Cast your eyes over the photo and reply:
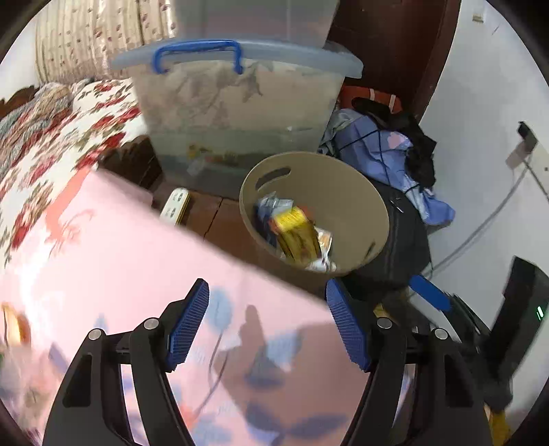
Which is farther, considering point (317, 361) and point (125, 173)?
point (125, 173)

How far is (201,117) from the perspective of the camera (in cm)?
34.1

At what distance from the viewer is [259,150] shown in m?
0.386

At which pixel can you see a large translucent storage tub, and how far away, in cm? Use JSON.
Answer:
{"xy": [240, 130], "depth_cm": 35.3}

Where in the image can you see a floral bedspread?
(51, 144)

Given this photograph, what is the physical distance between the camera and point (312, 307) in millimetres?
182

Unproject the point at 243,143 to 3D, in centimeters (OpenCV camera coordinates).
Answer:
(-5.1, -16.8, 37.7)

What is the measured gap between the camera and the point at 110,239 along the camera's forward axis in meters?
0.203

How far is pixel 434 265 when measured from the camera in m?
0.592

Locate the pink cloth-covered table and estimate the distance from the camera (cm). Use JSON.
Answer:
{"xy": [119, 261], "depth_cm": 18.9}

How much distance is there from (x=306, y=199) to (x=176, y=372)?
352 millimetres

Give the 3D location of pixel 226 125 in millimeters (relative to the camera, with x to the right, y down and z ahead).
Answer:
(-80, -194, 347)

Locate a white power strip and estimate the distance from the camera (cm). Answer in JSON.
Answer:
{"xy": [177, 203], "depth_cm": 48.9}

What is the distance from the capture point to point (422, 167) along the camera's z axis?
0.572 meters

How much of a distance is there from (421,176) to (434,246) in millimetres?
271

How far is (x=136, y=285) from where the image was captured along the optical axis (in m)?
0.177

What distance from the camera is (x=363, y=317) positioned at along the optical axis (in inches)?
3.08

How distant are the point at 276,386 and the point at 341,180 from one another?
12.89 inches

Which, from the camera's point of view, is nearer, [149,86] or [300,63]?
[300,63]

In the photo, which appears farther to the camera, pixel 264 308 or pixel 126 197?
pixel 126 197

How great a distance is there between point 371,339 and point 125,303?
0.209 meters
